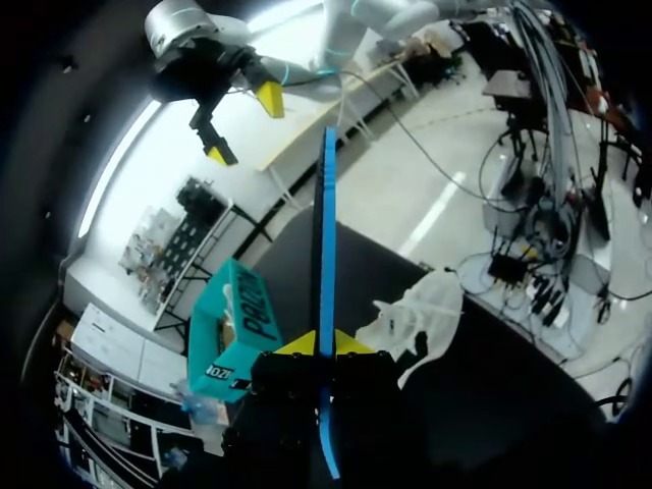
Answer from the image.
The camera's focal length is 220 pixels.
Q1. How far into the scene is the point at <205, 115>, counting from the camera? A rough figure will do.
A1. ~0.2 metres.

Q2. How far into the scene is the point at <228, 168>, counting from the camera? A rough figure will do.
A2. ~2.6 metres.

Q3. How far into the scene is the point at <282, 225>, counting from the camera? A rough figure will do.
A3. ~3.0 metres.

Q4. How far into the scene is the point at <235, 120>, counting from the camera? A rough figure will do.
A4. ~2.3 metres.

Q5. How far into the scene is the point at <183, 170>, counting from the camera? A rough figure will do.
A5. ~2.3 metres.

